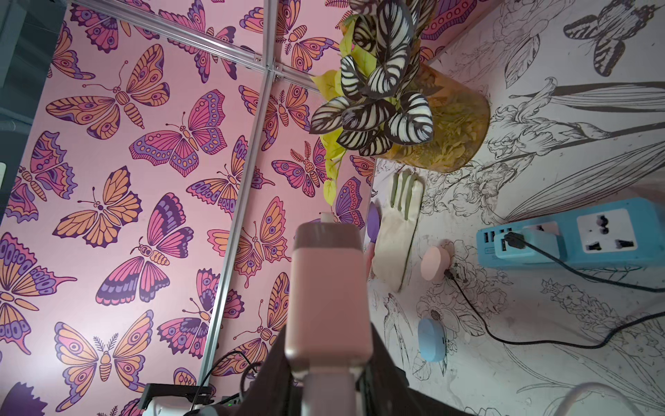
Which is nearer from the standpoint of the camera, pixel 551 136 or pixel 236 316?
pixel 551 136

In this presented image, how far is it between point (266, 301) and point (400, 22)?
0.727 m

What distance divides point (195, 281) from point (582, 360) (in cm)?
78.9

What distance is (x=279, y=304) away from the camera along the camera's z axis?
74.8 cm

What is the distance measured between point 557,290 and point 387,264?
33.1 centimetres

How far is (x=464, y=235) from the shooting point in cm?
38.4

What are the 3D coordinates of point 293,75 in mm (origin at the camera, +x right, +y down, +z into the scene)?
(-107, -387, 758)

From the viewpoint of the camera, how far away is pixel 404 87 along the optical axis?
28.3cm

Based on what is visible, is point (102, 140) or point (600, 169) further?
point (102, 140)

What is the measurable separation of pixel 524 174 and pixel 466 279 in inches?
6.38

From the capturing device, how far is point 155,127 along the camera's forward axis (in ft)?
2.230

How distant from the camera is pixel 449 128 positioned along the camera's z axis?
1.235 ft

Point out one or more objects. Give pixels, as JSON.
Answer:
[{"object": "pink box-shaped headset case", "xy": [328, 288]}, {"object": "black cable", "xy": [539, 343]}]

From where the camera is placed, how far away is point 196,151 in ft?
2.309

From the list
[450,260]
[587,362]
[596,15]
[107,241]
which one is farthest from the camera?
[107,241]

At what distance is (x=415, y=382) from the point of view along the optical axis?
42.1 cm

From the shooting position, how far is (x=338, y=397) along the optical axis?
66 mm

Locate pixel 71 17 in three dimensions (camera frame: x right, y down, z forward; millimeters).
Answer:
(-686, -466, 626)
